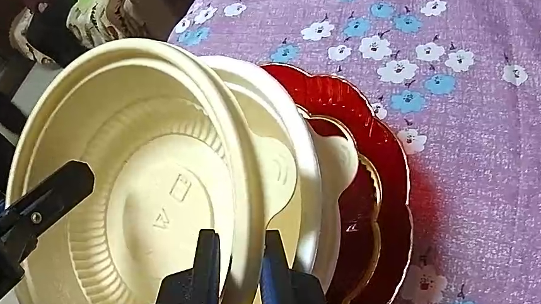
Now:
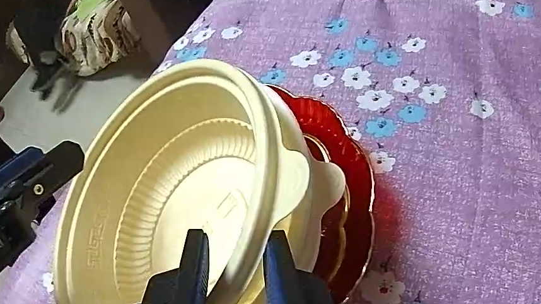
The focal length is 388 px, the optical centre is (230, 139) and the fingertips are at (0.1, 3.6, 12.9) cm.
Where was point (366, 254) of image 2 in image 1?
[407, 248]
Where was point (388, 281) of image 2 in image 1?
[428, 276]
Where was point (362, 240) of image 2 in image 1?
[400, 233]
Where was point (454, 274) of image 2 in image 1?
[499, 263]
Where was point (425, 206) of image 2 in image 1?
[463, 188]
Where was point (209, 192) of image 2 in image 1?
[215, 189]
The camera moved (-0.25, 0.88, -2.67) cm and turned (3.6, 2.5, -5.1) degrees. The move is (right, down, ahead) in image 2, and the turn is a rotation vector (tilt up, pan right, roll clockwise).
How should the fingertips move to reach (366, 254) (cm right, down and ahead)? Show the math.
In image 1: (407, 248)
Lens distortion: too large to triangulate
Estimated depth: about 17.3 cm
Right of the camera: about 6.5 cm
Down from the camera: about 5.5 cm
From the fingertips = (right, down, depth) - fingertips = (6.5, 5.5, 17.3) - (0.1, 3.6, 12.9) = (6.4, 1.9, 4.4) cm
If I closed now, would that point be between the fingertips? no
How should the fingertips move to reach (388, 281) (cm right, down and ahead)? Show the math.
In image 1: (428, 276)
Lens distortion: too large to triangulate
Estimated depth: about 20.2 cm
Right of the camera: about 9.2 cm
Down from the camera: about 8.3 cm
From the fingertips = (right, down, depth) - fingertips = (9.2, 8.3, 20.2) - (0.1, 3.6, 12.9) = (9.1, 4.7, 7.3) cm
If I closed now, would that point be between the fingertips? no
